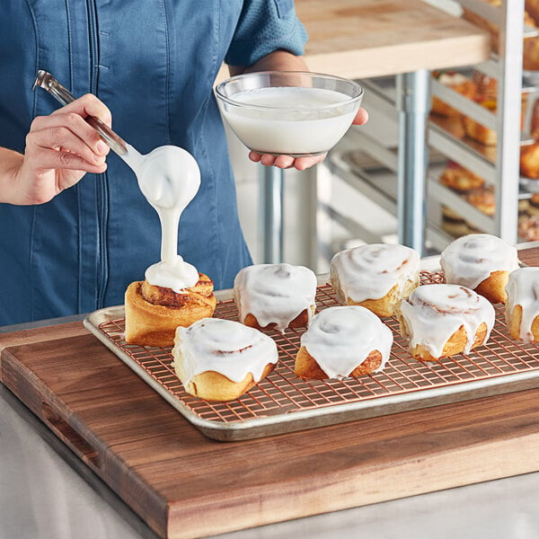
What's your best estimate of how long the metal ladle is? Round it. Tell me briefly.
End to end, the metal ladle spans about 0.2 m.
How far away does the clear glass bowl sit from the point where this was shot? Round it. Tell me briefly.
From where the picture was taken, the clear glass bowl is about 2.0 m away.
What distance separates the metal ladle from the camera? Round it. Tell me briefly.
From the viewpoint of this photo, the metal ladle is 1.9 m away.
